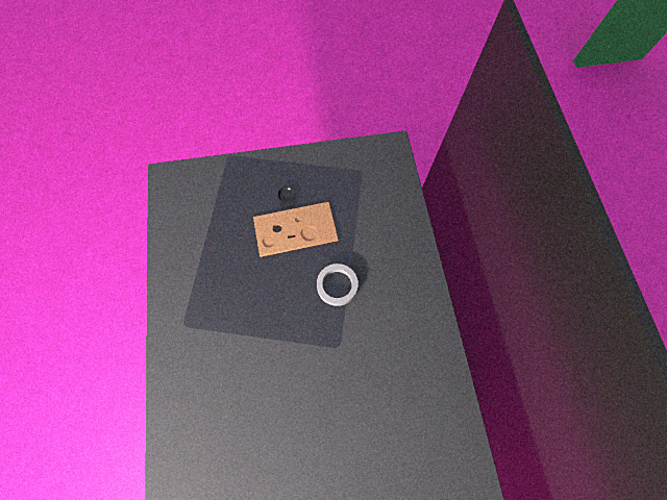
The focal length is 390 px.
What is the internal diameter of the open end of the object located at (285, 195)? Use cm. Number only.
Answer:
5.0
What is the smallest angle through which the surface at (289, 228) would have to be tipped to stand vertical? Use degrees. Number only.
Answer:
89
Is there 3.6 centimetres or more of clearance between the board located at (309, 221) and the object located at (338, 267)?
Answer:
Yes.
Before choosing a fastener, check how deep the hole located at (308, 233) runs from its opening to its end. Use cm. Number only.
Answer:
0.4
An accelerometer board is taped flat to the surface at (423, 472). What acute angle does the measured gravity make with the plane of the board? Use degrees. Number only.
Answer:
90
